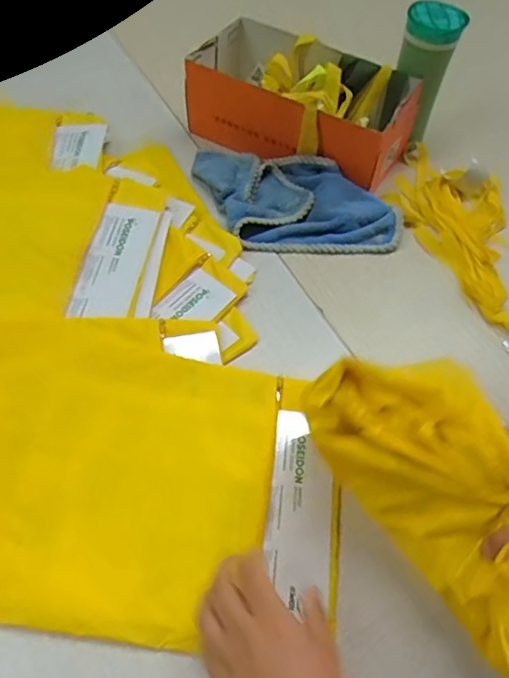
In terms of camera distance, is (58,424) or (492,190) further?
(492,190)

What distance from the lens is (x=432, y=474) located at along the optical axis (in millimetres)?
385

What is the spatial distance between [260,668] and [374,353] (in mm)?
351

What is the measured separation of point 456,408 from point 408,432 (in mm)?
40

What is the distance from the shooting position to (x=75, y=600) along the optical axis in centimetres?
43.8

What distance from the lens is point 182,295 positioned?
620 millimetres

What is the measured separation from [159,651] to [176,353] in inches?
11.01

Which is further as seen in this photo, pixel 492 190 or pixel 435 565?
pixel 492 190

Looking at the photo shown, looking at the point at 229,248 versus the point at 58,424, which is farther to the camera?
the point at 229,248

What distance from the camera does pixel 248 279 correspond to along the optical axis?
0.653 metres

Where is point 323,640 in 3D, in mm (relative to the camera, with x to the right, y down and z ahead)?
(48, 211, 366)

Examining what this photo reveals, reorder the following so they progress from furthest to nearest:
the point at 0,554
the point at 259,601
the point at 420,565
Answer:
1. the point at 0,554
2. the point at 420,565
3. the point at 259,601

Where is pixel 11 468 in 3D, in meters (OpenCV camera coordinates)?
(-0.225, 0.120, 0.486)

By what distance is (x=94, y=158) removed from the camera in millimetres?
736

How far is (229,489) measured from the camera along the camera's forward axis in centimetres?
49.5

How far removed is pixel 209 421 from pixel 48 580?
196 mm

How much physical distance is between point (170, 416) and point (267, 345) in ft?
0.467

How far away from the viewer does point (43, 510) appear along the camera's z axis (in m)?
0.469

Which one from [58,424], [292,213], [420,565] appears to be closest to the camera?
[420,565]

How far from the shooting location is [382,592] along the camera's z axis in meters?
0.455

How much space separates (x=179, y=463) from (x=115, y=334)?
0.157 m

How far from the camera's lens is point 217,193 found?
716 mm

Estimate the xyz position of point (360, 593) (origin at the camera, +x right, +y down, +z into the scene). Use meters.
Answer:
(0.092, 0.222, 0.458)
